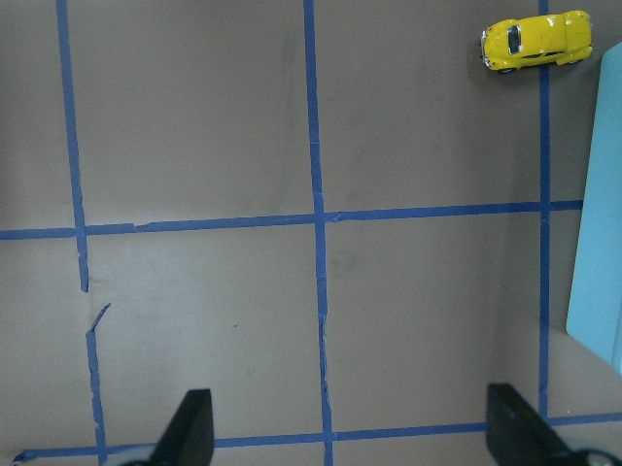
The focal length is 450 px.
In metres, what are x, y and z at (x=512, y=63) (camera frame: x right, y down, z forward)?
(0.189, -0.161, 0.433)

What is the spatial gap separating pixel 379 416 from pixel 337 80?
360 millimetres

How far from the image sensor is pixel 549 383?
19.40 inches

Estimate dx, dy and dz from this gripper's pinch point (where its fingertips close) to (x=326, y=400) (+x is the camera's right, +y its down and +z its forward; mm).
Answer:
(-1, 125, 328)

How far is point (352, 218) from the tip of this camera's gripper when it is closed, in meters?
0.318

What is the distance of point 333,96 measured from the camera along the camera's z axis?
0.454 m

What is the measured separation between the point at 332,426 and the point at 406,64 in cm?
39.1

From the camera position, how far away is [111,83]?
1.469 feet

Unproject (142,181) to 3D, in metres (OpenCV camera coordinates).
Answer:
(-0.178, -0.050, 0.458)

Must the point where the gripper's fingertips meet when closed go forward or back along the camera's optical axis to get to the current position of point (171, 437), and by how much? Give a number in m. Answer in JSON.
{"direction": "back", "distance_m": 0.045}

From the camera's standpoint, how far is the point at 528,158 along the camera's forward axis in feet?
1.529

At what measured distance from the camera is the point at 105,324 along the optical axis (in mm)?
472

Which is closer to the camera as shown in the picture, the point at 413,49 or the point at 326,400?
the point at 413,49

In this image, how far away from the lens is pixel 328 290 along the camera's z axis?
0.475 metres

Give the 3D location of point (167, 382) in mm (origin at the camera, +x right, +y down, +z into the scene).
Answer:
(-160, 164, 481)

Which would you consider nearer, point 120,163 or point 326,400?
point 120,163

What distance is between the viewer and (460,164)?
0.465m

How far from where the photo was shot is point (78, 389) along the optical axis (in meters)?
0.479

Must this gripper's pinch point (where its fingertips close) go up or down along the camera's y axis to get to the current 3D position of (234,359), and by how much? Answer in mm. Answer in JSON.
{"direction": "down", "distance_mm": 79}

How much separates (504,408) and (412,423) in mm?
399

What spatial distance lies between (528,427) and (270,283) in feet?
1.212

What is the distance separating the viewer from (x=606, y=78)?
0.442 metres

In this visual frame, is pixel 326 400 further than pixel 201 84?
Yes

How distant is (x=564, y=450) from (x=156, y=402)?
18.02 inches

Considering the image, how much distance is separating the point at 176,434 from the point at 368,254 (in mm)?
369
